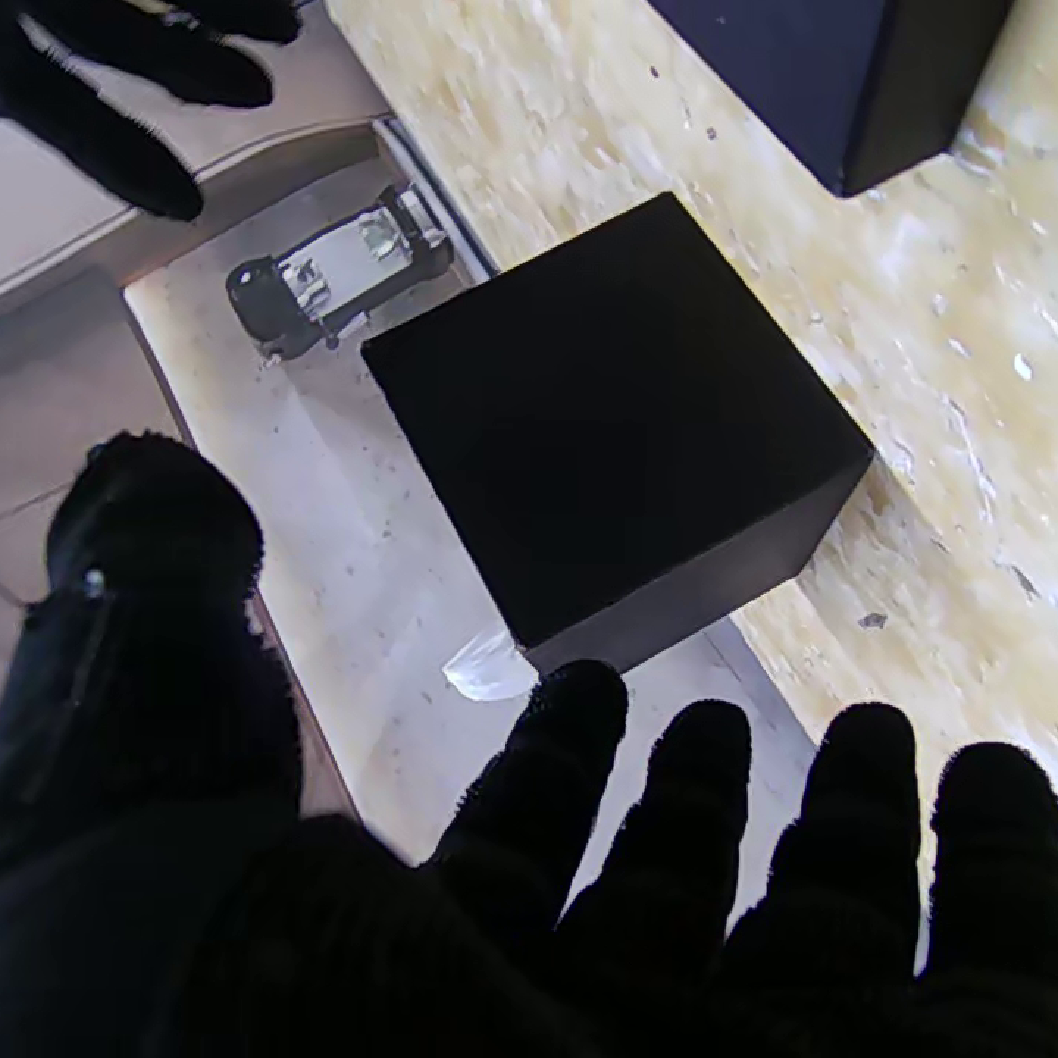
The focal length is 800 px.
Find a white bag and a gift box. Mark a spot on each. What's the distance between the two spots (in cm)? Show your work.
White bag: pixel (488, 673), depth ≈ 28.2 cm
Gift box: pixel (613, 434), depth ≈ 30.0 cm
Gap across the image ≈ 9.7 cm
Depth gap = 30.0 - 28.2 = 1.8 cm
Total distance = √(gap across the image² + depth gap²) = √(9.7² + 1.8²) = 9.9 cm
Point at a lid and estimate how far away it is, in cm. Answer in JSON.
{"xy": [842, 74], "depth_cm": 16.4}
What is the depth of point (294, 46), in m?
0.910
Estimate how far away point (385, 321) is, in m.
0.811
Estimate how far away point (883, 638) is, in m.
0.374
